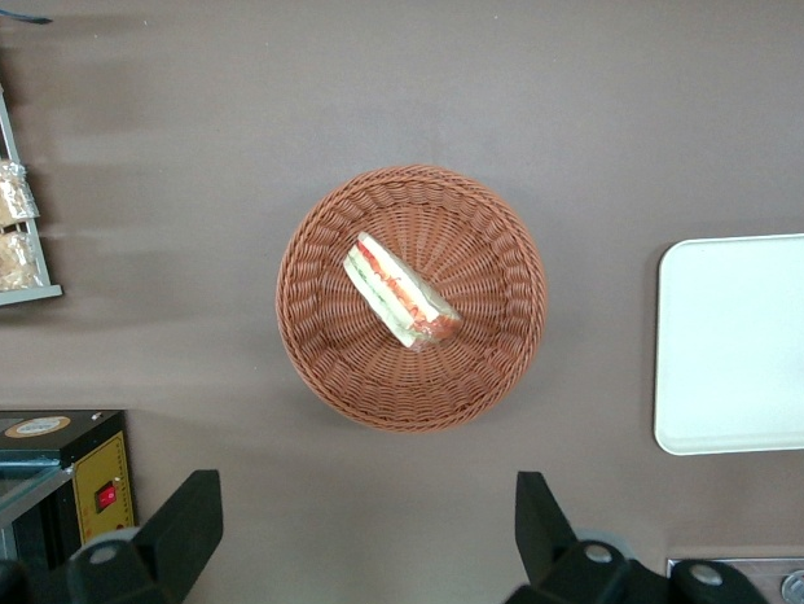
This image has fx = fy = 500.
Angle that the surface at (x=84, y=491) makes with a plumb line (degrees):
0
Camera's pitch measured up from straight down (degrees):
8
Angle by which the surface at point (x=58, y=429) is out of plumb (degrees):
0
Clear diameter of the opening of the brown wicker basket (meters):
0.274
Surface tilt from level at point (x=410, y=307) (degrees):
41
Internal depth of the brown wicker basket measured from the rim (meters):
0.046
